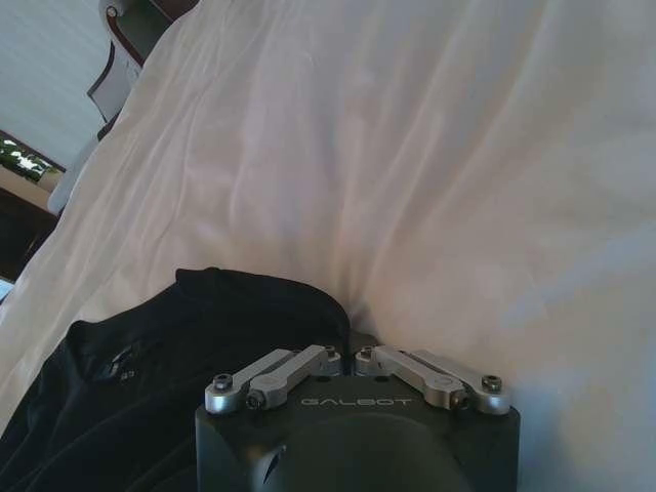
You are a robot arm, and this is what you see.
1. what is distance of the spot at pixel (21, 104) to the camera
[A] 212.7 in
[B] 134.4 in
B
2. Give me the depth of the spot at pixel (605, 16).
[A] 6.8 in
[B] 3.2 in
A
3. how far is it the spot at pixel (473, 147) to the spot at pixel (15, 78)
[A] 166.7 in
[B] 112.5 in
A
4. Say the depth of the spot at pixel (290, 169).
[A] 38.4 in
[B] 20.4 in
[C] 10.8 in
[D] 5.8 in
C
